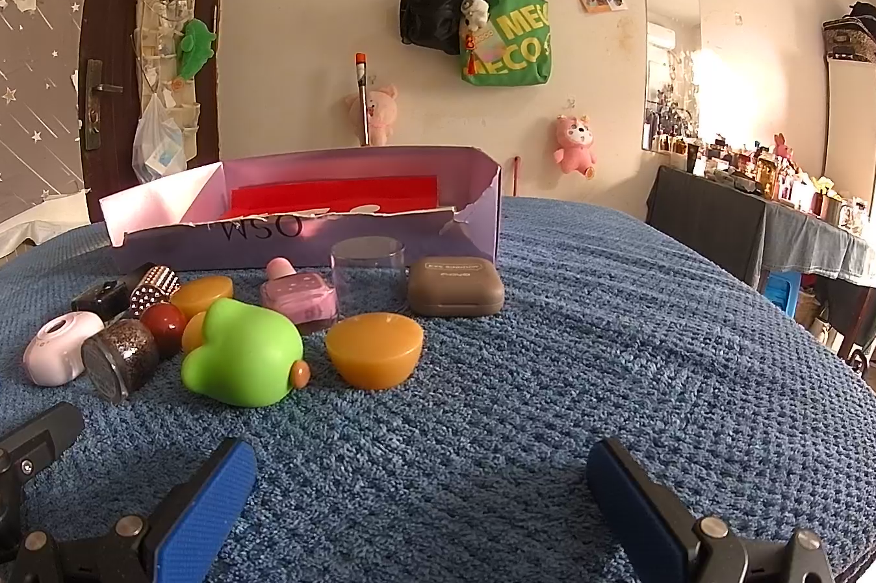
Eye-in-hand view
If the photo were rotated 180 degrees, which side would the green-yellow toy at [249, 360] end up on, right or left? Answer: Right
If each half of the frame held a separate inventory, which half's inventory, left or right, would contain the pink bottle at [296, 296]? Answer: Left
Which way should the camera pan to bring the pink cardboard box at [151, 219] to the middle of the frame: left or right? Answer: Left
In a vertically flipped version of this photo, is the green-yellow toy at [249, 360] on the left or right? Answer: Left
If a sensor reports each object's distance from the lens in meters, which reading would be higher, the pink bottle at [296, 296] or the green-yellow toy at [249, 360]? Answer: The pink bottle
